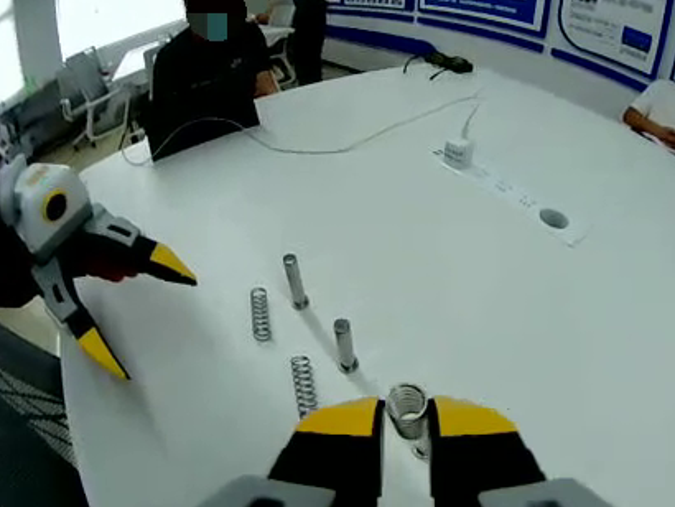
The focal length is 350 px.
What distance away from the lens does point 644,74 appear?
1.123 metres

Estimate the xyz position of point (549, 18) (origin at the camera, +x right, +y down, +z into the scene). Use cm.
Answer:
(121.6, -145.2, 146.4)

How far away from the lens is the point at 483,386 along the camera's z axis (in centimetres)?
24.2

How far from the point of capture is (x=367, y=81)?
825 mm

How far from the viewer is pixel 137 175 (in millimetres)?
550

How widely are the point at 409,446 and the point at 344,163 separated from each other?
0.397 m

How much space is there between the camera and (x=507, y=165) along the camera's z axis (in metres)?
0.481

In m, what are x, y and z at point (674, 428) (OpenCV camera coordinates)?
(0.278, 0.165, 0.163)

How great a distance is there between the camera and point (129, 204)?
1.576 feet

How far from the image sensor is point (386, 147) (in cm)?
53.5

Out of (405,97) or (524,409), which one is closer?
(524,409)

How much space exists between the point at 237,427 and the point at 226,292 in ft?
0.463

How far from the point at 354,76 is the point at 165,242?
2.303 ft

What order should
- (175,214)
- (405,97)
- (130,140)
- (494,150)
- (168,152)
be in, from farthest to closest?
(130,140) → (405,97) → (168,152) → (494,150) → (175,214)

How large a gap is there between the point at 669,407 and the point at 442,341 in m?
0.232

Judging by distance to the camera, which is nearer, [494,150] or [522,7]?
[494,150]

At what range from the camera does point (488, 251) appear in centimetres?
34.9

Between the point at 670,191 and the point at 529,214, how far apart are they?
374 millimetres

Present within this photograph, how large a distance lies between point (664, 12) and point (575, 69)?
0.728 metres

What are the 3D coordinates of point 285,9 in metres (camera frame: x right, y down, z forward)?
(-0.467, -1.730, 2.043)

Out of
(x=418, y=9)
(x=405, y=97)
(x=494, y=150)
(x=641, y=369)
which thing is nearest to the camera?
(x=641, y=369)

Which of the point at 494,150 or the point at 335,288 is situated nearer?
the point at 335,288

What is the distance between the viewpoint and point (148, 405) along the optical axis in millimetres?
250
